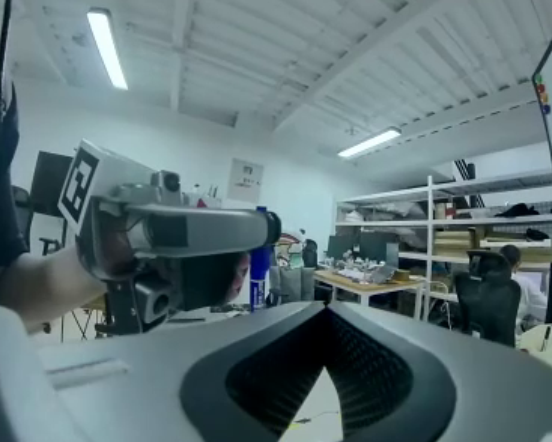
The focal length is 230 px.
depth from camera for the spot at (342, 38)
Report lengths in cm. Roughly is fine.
Its depth is about 152 centimetres.
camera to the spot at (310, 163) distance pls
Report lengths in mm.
3639 millimetres, roughly.
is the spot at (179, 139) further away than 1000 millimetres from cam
yes
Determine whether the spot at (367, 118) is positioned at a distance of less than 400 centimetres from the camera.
yes
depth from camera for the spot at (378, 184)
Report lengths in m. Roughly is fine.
Roughly 4.36 metres from the viewpoint.
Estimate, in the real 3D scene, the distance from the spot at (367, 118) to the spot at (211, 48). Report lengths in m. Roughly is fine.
About 2.12 metres, straight-line.
